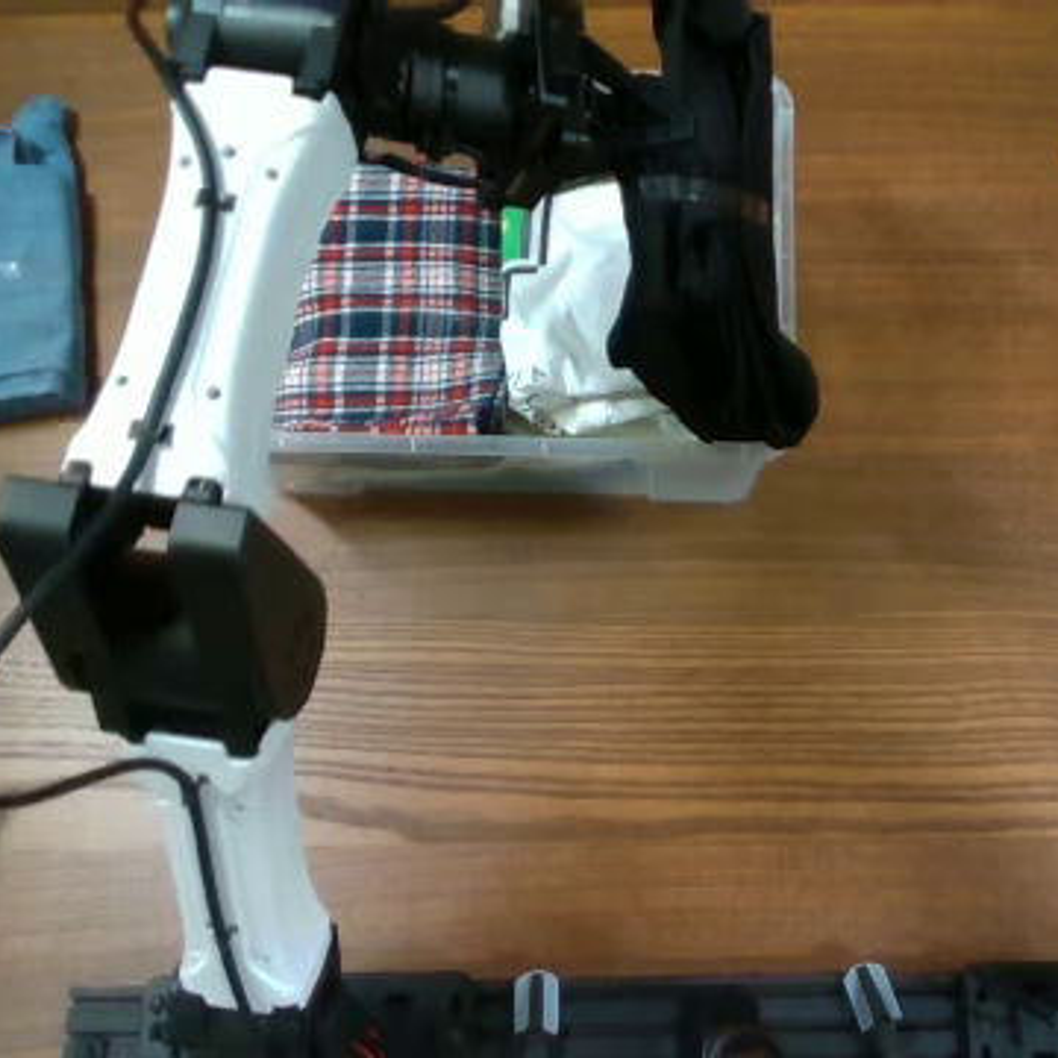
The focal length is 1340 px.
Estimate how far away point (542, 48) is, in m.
0.626
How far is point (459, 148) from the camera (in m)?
0.656
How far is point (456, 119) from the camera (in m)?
0.639
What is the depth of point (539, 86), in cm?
62.7
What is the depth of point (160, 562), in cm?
53.9
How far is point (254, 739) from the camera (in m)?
0.538
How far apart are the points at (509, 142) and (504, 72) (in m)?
0.033
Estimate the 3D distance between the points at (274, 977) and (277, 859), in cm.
7.0
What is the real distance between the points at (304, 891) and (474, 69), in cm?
41.1
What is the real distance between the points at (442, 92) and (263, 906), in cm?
38.8
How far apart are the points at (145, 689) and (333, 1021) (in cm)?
25.6
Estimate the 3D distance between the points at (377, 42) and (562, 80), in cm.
10.2
